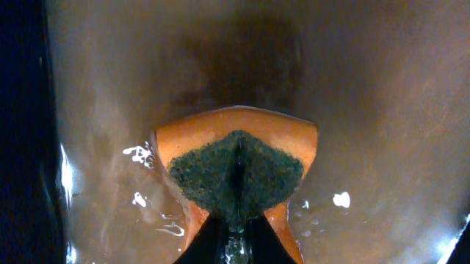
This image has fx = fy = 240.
In the wrist camera image, what side-to-side and up-down translation aligns the tool tip with the sponge seen at column 236, row 172? -> right: 0.001 metres and up: 0.028 metres
What's the depth of the sponge seen at column 236, row 172 in this frame? -> ~0.075 metres
